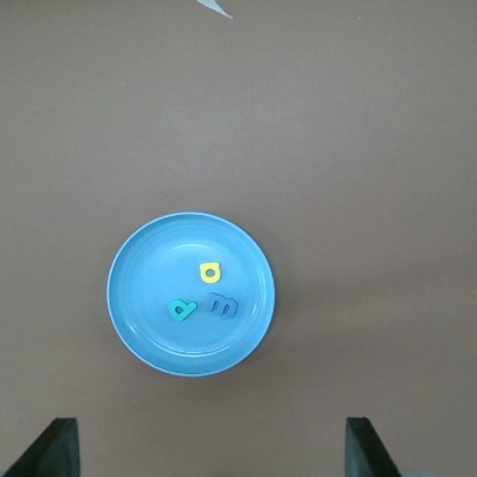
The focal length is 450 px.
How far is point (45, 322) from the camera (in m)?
0.56
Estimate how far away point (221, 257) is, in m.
0.55
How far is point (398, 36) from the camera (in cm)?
52.2
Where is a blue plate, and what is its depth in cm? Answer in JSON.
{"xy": [189, 315], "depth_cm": 55.5}
